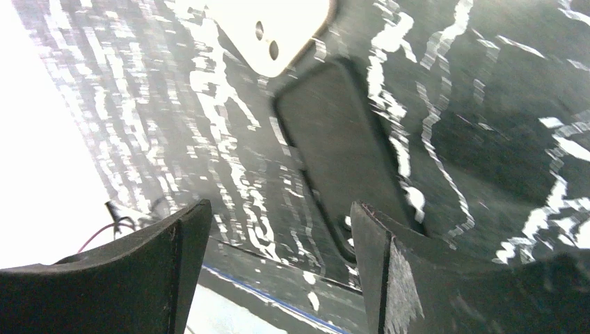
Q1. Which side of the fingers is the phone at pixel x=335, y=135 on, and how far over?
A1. 3.7cm to the right

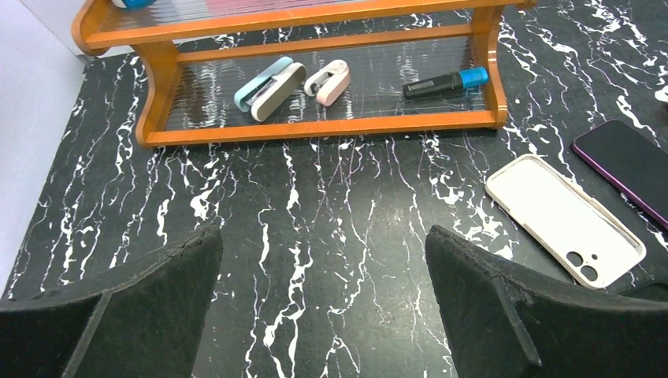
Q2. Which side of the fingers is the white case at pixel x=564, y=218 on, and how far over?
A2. 25.7cm to the right

